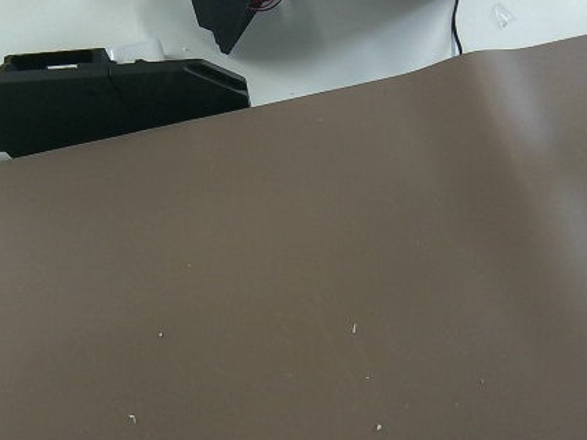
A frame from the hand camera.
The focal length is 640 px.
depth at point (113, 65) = 512 mm
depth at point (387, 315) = 481 mm
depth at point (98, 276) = 501 mm
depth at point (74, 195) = 526 mm
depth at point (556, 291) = 482 mm
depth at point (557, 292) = 481 mm
